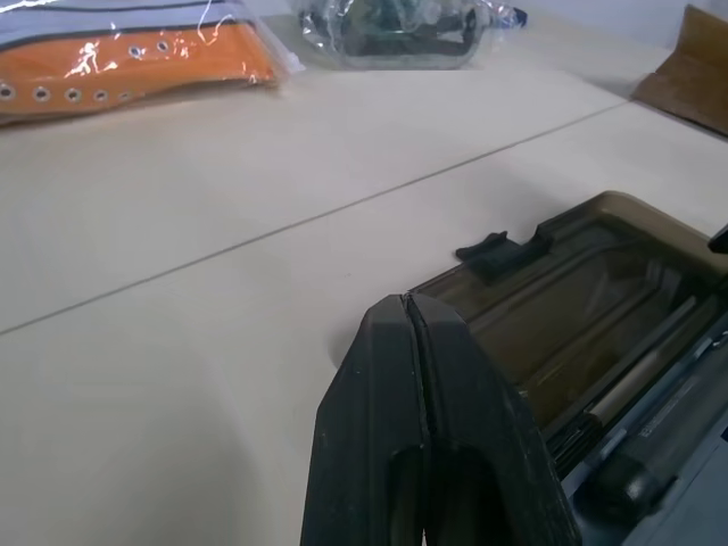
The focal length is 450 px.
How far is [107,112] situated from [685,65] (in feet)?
1.722

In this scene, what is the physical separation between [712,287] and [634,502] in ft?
0.477

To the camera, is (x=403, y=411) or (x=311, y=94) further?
(x=311, y=94)

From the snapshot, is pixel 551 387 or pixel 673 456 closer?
pixel 673 456

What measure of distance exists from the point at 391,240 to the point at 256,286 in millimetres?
76

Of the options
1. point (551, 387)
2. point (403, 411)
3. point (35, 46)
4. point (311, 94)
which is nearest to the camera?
point (403, 411)

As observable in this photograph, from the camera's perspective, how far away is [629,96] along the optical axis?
45.9cm

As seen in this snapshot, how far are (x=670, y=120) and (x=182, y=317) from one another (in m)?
0.465

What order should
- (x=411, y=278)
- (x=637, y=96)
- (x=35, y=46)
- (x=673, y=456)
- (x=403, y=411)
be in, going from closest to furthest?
(x=403, y=411) < (x=673, y=456) < (x=411, y=278) < (x=35, y=46) < (x=637, y=96)

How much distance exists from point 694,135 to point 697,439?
364mm

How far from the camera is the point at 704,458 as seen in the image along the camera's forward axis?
0.145 meters

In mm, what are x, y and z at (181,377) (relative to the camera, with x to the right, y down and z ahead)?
(-69, 39, 169)

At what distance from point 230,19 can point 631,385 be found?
0.361 meters

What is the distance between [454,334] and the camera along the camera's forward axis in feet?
0.240

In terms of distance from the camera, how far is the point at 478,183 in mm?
292

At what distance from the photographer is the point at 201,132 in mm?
315

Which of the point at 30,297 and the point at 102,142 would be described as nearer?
the point at 30,297

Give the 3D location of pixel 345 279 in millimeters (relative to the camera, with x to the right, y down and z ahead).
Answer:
(-9, 2, 215)

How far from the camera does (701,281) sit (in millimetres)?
225

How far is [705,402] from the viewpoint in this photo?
0.500 ft

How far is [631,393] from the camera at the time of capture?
0.159 meters

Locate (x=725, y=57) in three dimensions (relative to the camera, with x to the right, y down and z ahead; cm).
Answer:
(33.5, -20.2, 41.0)

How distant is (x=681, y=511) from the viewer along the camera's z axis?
135 mm
